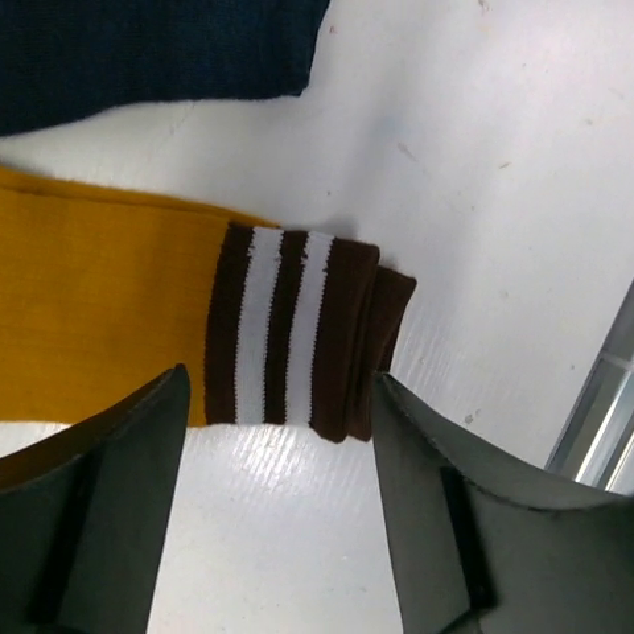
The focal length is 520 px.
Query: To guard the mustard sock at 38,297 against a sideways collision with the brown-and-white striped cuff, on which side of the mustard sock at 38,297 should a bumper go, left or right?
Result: right
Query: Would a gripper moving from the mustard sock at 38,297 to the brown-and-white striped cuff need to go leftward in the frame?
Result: no
